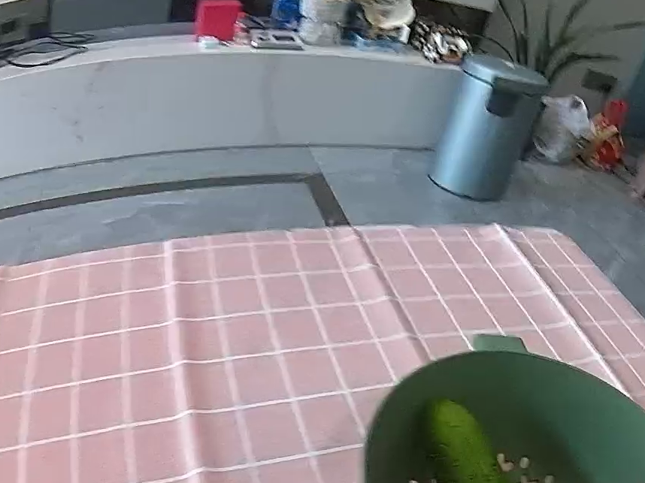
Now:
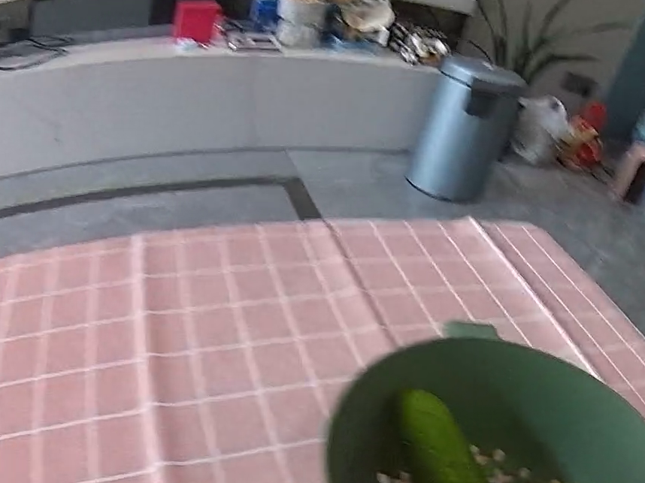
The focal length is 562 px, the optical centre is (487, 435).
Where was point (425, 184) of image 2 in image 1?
[447, 182]
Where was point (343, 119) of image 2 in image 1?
[365, 117]
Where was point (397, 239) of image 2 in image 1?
[424, 245]
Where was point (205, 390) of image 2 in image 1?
[240, 398]
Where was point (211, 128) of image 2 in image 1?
[234, 125]
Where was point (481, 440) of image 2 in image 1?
[508, 449]
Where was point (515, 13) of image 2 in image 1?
[536, 11]
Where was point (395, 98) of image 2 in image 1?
[416, 95]
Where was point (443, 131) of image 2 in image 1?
[466, 130]
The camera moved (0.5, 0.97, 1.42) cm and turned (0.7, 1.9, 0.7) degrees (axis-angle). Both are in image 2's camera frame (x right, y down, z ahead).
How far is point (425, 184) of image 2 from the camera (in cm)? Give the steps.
In image 1: (447, 182)
Lens distortion: too large to triangulate
Depth by eye ≈ 145.3 cm
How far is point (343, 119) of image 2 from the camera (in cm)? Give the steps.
In image 1: (365, 117)
Lens distortion: too large to triangulate
Depth by eye ≈ 142.0 cm
